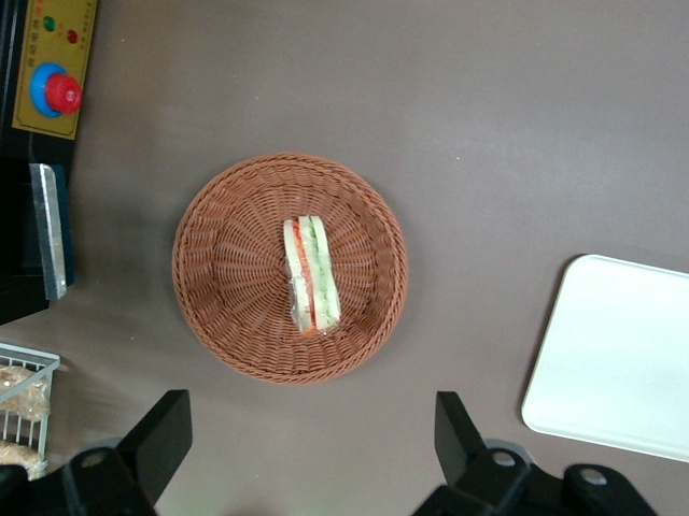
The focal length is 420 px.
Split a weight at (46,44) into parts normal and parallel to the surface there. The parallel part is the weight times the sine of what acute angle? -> 89 degrees
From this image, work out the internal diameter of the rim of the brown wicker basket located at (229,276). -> 27.4 cm
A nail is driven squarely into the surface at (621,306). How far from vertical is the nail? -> 1 degree
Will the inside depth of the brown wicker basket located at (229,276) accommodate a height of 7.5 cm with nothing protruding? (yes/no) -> no
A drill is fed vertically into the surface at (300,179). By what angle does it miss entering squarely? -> 53 degrees
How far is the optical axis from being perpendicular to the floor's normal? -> 80 degrees
